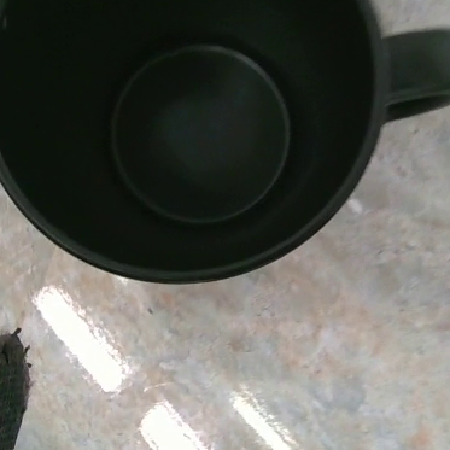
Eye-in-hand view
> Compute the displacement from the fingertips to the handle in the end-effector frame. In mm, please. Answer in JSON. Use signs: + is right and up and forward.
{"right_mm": 46, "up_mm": 49, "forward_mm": 50}
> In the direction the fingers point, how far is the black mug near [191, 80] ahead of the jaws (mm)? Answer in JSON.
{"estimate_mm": 114}
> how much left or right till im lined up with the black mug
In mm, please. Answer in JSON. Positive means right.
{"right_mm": -23}
